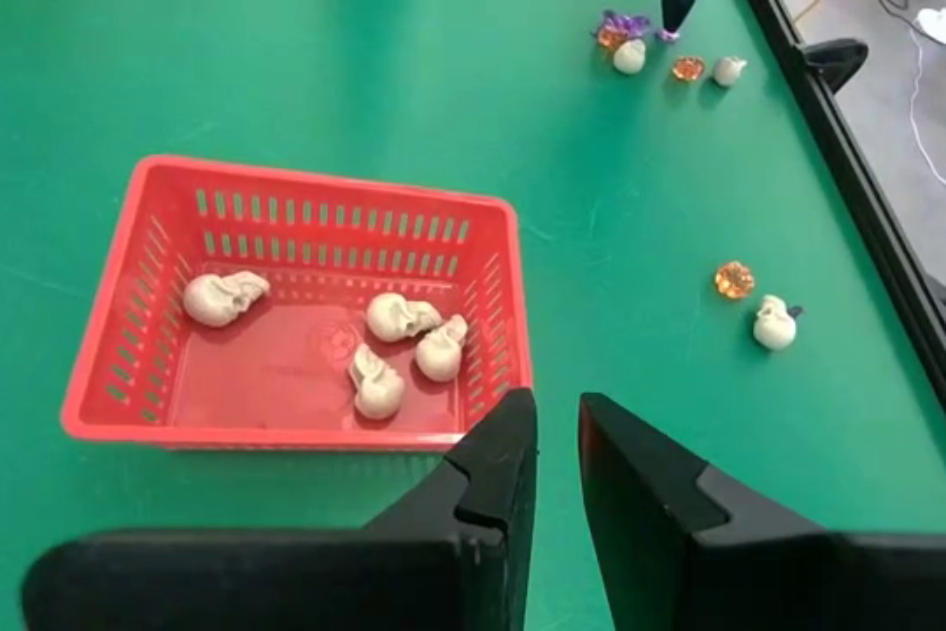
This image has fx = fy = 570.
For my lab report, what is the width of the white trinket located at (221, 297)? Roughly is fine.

1 inch

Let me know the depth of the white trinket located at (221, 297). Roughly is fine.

9 inches

